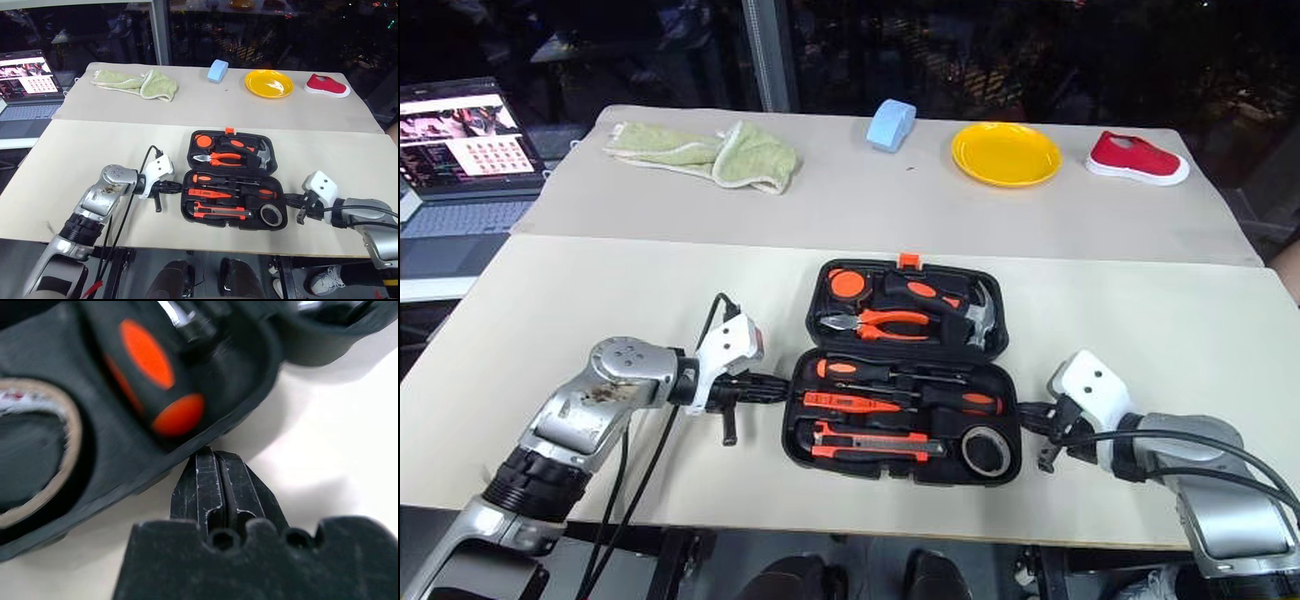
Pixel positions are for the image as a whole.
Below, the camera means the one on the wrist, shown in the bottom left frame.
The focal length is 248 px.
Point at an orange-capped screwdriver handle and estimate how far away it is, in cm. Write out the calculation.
Position in the image: (178, 416)
Edges: (115, 379), (165, 346)
Size in the image = √((165 − 115)² + (379 − 346)²) = 60 px
True size ≈ 2.5 cm
Distance = focal length × true size / size in the image = 248 × 2.5 / 60 = 10.3 cm
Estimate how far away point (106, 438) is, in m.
0.10
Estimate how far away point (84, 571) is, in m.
0.10
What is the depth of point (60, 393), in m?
0.10
